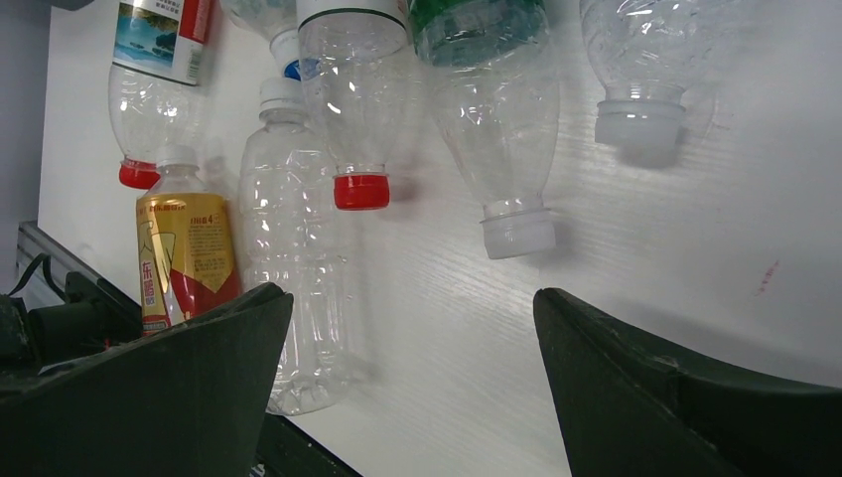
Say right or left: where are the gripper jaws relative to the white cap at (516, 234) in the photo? left
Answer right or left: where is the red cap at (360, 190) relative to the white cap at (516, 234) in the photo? left
